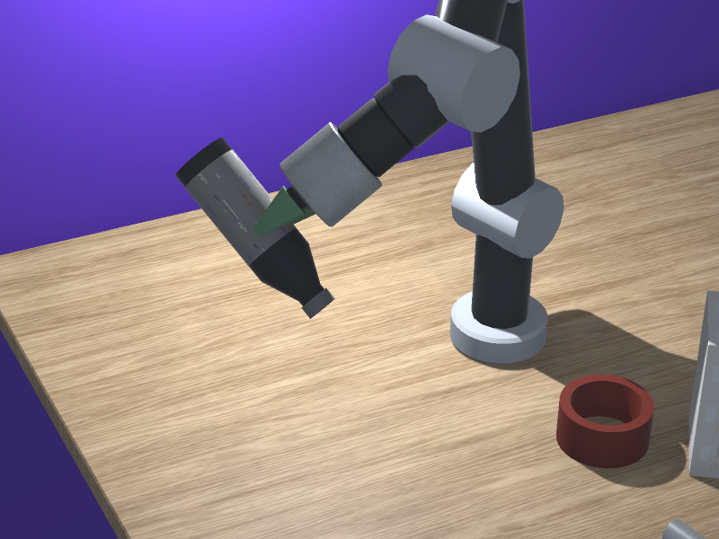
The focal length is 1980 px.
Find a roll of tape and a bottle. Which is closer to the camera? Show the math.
Roll of tape: at (600, 437), depth ≈ 203.4 cm
Bottle: at (238, 220), depth ≈ 182.1 cm
Compare the depths: 182.1 < 203.4
Closer to the camera: bottle
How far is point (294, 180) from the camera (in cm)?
180.8
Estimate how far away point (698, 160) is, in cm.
258.2
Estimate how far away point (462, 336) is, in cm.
220.1
